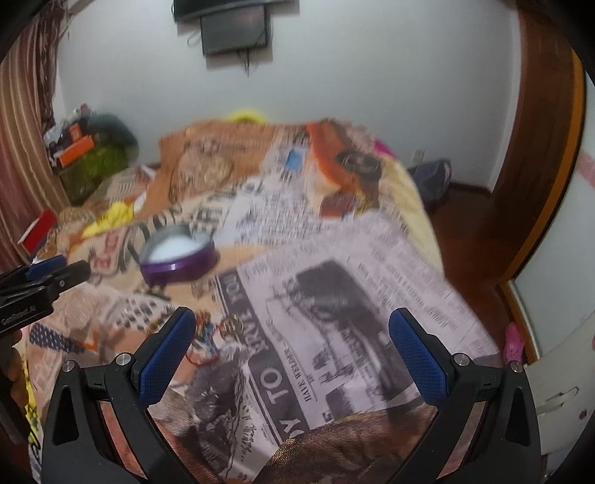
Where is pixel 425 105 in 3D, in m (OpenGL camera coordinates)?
(0.915, 0.944, -1.126)

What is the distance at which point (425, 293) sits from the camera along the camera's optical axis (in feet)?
0.704

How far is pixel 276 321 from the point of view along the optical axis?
209 mm

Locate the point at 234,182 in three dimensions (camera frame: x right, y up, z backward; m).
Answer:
(-0.137, 0.158, -0.546)

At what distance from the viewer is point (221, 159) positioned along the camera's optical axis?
619 millimetres

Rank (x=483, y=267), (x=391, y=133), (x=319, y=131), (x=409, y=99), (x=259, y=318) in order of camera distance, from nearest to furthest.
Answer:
(x=259, y=318) → (x=319, y=131) → (x=483, y=267) → (x=409, y=99) → (x=391, y=133)

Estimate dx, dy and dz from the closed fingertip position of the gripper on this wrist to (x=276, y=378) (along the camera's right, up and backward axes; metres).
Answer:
(-0.011, -0.061, -0.020)

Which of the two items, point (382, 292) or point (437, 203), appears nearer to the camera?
point (382, 292)

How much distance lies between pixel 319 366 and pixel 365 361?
3.9 centimetres

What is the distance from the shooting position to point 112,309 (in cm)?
20.8

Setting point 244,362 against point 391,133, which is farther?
point 391,133

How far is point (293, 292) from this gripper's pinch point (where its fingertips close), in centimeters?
10.9

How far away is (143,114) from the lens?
3.947ft

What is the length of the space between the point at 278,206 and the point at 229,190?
0.375 feet

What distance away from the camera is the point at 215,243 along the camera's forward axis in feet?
1.037

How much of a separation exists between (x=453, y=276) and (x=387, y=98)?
1.136 metres

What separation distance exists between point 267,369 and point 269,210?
252 mm

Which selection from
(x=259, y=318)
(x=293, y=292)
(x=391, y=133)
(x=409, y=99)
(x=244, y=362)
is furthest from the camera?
(x=391, y=133)

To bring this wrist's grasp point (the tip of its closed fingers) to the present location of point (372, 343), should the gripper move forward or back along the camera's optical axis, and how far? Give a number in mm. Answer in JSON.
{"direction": "forward", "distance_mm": 44}

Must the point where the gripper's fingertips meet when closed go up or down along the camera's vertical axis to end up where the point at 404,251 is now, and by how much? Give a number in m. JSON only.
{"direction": "up", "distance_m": 0.029}

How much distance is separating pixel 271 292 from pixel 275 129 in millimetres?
727

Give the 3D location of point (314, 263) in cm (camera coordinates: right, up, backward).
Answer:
(2.9, -2.1, -26.9)

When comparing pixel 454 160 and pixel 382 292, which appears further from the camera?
pixel 454 160

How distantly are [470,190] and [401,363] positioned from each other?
6.931 feet

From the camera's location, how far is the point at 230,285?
24.8cm

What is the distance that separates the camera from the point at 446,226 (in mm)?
1252

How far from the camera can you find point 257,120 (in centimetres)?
131.2
